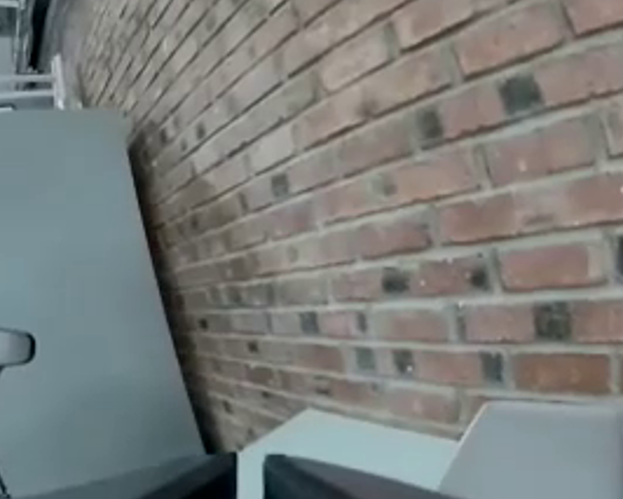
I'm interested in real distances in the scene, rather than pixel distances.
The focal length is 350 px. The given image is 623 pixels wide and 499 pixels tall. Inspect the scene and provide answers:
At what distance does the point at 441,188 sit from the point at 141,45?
2.814 ft

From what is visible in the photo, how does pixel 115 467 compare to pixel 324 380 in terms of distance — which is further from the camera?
pixel 115 467

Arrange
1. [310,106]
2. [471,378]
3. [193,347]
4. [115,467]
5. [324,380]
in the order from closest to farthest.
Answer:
[471,378]
[310,106]
[324,380]
[115,467]
[193,347]

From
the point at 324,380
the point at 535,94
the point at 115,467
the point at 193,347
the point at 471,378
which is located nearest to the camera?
the point at 535,94

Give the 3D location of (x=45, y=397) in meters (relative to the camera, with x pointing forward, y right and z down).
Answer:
(0.583, -0.560, 0.313)

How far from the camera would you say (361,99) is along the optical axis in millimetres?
455

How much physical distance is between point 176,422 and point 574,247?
89.5 centimetres

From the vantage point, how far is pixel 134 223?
0.802 metres

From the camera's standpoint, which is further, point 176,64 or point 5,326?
point 176,64

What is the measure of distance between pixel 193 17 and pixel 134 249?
1.793 ft

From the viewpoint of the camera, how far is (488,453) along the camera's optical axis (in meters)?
0.293

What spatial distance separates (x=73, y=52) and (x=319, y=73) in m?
1.372

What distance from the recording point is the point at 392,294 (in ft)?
1.571

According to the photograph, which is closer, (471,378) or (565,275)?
(565,275)

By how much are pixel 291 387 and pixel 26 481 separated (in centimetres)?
61.9

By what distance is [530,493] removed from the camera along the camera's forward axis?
0.232m

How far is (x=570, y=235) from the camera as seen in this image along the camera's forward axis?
33.0 cm

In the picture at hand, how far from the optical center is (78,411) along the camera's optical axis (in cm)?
62.9

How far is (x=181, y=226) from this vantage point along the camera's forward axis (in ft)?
2.702

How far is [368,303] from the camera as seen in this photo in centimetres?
50.6

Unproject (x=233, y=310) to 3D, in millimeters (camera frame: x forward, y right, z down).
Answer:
(740, -168, 132)

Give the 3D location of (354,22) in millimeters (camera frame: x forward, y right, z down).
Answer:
(434, 64, -300)

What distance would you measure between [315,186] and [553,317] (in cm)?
35.6
